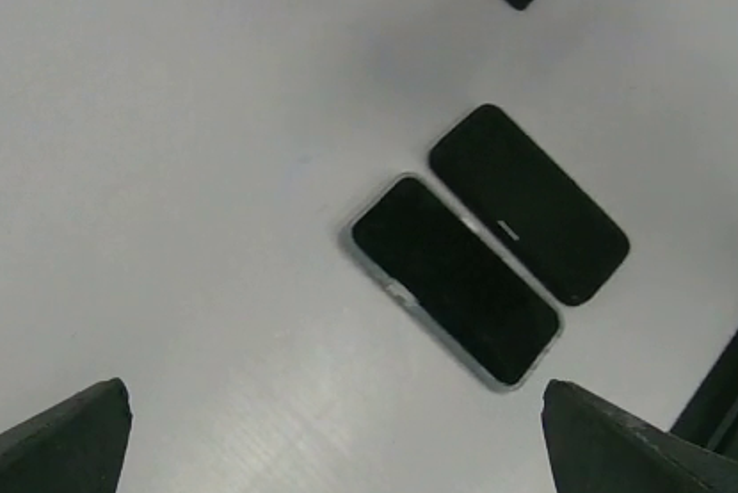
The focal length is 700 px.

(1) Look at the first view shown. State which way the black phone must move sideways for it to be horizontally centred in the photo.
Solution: Left
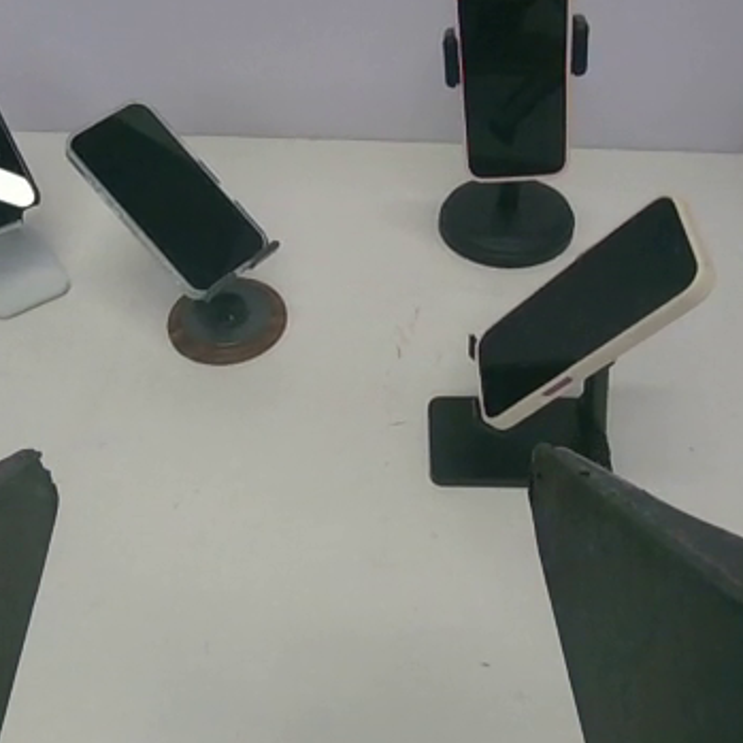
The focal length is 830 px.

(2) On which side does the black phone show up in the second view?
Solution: Left
